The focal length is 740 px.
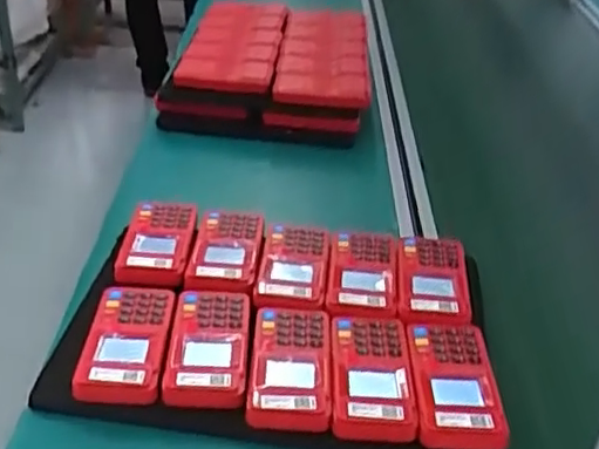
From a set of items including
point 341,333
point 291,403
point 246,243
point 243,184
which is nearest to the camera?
point 291,403

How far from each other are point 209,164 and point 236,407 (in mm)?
397

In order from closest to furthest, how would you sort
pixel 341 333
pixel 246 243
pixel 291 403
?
pixel 291 403, pixel 341 333, pixel 246 243

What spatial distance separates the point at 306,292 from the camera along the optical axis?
0.618 meters

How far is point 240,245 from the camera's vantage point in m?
0.672

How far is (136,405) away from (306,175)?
0.385 metres

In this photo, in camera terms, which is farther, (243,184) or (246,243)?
(243,184)

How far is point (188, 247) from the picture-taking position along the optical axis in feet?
2.204

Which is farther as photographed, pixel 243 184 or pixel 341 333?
pixel 243 184

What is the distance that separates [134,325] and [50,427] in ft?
0.319

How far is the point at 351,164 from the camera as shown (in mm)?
855

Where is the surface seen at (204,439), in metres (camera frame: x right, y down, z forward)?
(-0.069, 0.156, 0.539)

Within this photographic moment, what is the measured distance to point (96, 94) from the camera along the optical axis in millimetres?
2419

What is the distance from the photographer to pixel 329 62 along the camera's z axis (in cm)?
90.2

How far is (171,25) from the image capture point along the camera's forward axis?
2.462 m

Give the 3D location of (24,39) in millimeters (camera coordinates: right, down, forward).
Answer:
(-831, -559, 2226)

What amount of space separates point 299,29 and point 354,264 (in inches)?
18.18

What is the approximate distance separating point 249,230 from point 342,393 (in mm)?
202

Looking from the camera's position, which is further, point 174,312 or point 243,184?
point 243,184

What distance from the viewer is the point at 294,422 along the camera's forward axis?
1.720 ft

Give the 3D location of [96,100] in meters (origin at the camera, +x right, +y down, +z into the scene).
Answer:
(-0.656, -0.402, 2.393)

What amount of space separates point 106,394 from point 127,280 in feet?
0.402

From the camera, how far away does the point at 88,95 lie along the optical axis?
2.396m
